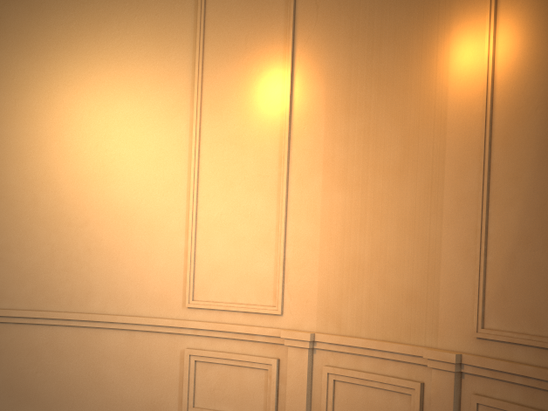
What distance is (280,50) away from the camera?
15.6 feet

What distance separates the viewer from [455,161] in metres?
3.81

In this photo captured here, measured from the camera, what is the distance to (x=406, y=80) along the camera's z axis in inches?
163

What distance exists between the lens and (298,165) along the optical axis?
4609mm

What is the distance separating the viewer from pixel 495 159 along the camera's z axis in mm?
3609

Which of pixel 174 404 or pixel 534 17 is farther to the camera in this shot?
pixel 174 404

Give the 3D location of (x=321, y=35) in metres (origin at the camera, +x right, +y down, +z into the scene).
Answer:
(0.28, -0.98, 4.58)

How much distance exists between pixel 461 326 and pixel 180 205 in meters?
2.09

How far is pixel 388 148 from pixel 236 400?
1.81 m

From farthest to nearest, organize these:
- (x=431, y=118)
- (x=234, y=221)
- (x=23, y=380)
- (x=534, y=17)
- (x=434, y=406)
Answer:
(x=23, y=380)
(x=234, y=221)
(x=431, y=118)
(x=434, y=406)
(x=534, y=17)

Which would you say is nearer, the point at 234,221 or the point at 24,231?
the point at 234,221

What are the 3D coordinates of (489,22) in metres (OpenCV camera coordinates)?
(1.01, -0.85, 3.69)

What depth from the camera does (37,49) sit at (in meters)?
5.35

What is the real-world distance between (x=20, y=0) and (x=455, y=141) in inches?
127

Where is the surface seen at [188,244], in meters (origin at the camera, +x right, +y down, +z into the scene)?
(-0.55, 0.25, 4.95)

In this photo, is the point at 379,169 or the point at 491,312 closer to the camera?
the point at 491,312

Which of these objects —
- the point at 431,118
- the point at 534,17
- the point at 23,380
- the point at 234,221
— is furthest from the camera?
the point at 23,380

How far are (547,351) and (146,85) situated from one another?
3.12 metres

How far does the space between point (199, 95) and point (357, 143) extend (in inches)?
47.5

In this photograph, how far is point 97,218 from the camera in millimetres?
5193

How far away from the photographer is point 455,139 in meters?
3.83

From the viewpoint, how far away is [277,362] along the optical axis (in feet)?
15.0

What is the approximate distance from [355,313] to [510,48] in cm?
159
